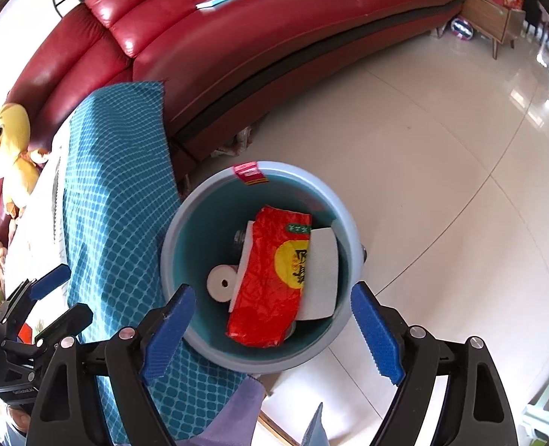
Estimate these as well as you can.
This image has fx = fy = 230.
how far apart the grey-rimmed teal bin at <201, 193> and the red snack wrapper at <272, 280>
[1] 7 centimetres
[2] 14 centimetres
2

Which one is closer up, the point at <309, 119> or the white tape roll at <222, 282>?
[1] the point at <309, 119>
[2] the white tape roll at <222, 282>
2

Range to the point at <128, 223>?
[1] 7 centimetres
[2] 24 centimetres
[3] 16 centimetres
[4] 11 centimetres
2

